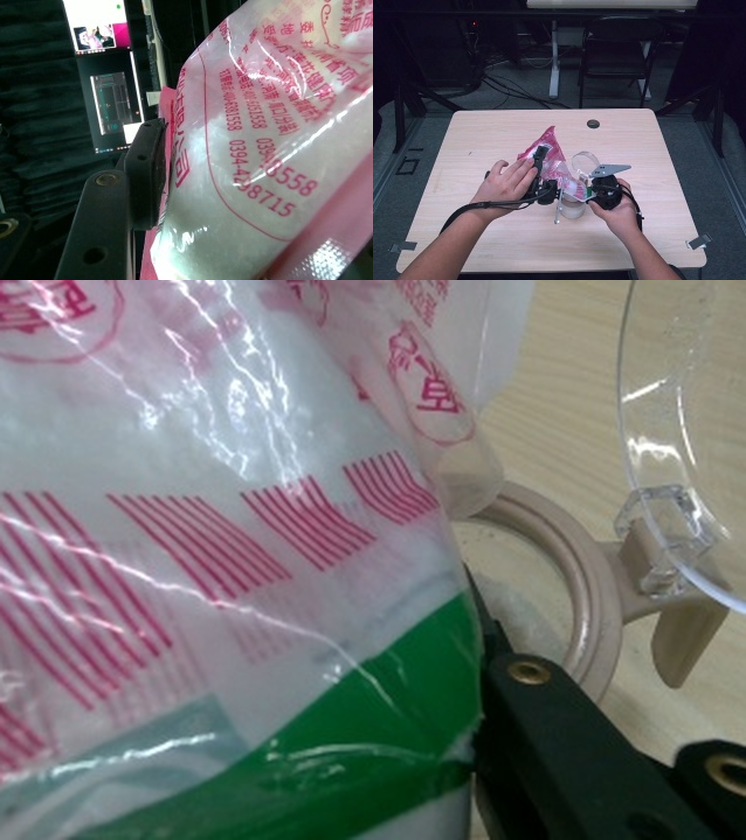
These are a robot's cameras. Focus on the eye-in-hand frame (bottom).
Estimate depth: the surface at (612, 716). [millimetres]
The camera is 181 millimetres from the surface at (612, 716).
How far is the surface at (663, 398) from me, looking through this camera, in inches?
Close to 4.1 inches.
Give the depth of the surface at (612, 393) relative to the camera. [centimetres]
Around 27.4 centimetres.
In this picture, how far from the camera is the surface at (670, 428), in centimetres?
Roughly 10.4 centimetres.
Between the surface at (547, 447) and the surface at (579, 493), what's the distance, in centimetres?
Around 3.5 centimetres, point to point.
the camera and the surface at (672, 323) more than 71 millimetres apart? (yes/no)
yes
